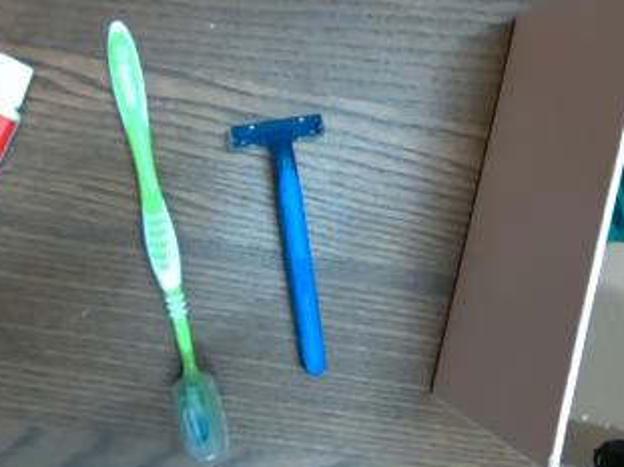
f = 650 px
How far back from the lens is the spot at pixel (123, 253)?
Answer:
27.9cm
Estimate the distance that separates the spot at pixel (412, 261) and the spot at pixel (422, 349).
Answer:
4.1cm
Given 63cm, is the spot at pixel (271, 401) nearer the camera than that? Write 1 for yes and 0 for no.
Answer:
1
